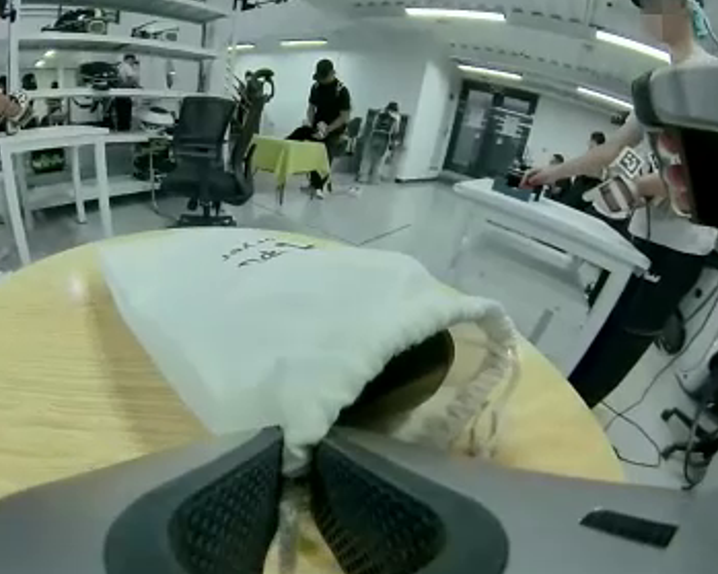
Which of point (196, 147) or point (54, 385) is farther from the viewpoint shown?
point (196, 147)

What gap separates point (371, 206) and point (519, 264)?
9.844ft

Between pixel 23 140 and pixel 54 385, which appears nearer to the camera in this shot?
pixel 54 385

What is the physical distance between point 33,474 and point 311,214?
3.16m

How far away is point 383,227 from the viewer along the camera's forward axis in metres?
3.31

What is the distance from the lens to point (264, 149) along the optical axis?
9.618 feet

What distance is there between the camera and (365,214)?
11.630 feet

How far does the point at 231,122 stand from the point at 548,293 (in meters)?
2.43

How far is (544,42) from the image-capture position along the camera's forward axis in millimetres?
3892

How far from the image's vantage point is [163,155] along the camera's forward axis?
2.26m

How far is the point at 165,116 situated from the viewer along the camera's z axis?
220.2 centimetres

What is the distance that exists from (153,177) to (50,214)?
973mm

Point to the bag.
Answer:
(270,315)

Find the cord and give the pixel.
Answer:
[507,369]

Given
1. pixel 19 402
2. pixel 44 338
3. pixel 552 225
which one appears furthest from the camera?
pixel 552 225

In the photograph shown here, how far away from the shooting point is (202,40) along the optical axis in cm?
254.0

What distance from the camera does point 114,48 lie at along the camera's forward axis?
1.70m

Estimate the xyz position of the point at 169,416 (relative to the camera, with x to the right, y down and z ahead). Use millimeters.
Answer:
(-106, 77, 150)

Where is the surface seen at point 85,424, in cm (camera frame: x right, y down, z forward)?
(-15.1, 8.2, 12.6)
